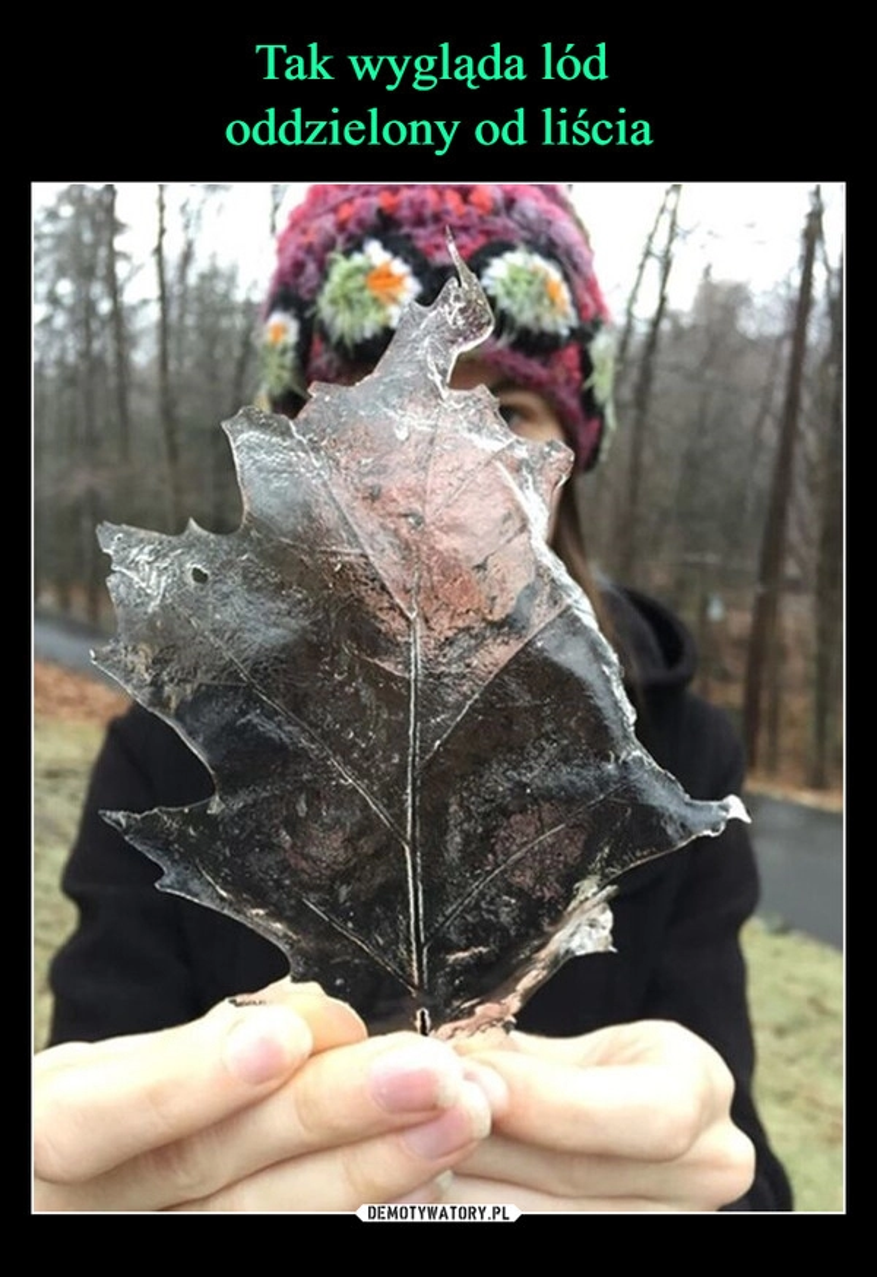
3D dist the knitted hat at <414, 264> to the black hoodie at <589, 992> (metres): 0.506
the black hoodie at <589, 992> observed depth (metres): 0.994
